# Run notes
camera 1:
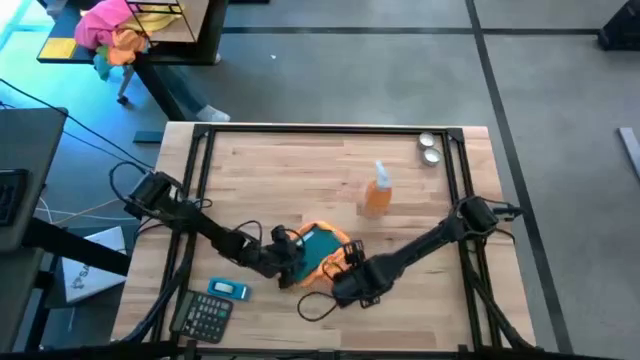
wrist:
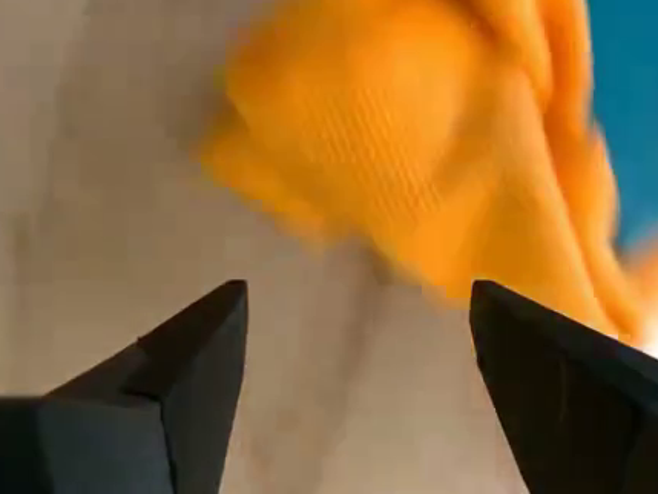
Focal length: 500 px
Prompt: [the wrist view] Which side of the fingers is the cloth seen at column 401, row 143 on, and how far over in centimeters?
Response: right 0.9 centimeters

